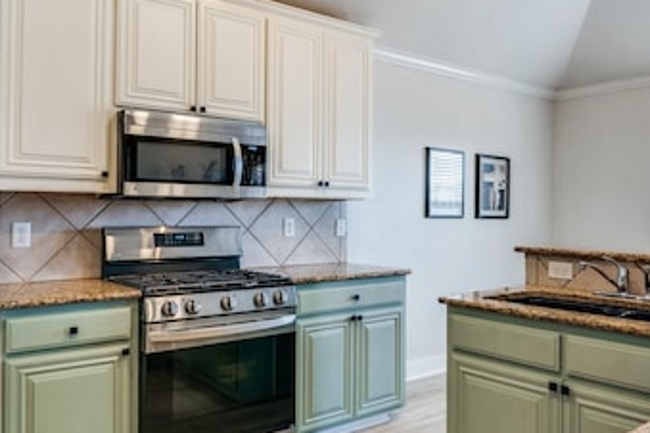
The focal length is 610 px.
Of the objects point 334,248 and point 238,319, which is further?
point 334,248

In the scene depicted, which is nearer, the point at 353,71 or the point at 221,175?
the point at 221,175

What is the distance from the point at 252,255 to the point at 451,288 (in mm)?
1834

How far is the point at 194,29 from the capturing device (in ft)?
9.98

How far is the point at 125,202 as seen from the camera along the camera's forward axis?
10.4 feet

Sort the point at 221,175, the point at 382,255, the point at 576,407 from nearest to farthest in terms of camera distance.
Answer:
1. the point at 576,407
2. the point at 221,175
3. the point at 382,255

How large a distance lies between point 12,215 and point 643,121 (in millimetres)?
4744

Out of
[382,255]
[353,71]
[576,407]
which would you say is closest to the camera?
[576,407]

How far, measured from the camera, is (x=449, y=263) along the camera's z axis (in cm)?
472

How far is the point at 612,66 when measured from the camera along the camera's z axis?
5.03m

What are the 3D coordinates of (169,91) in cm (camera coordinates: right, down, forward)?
(-73, -60, 298)

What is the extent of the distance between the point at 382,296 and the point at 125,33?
1878 millimetres

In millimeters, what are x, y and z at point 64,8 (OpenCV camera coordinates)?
(-1101, -887, 2692)

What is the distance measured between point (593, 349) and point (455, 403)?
664 millimetres

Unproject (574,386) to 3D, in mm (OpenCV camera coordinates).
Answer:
(827, 561, 1961)

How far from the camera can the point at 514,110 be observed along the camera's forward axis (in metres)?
5.29

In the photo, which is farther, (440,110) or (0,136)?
(440,110)

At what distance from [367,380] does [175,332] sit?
1.24 meters

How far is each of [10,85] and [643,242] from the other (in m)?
4.75

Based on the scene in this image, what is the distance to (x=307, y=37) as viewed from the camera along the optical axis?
3447 millimetres

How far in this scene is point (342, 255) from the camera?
4065mm

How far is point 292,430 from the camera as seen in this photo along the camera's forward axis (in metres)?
3.02

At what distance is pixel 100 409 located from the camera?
8.36 ft
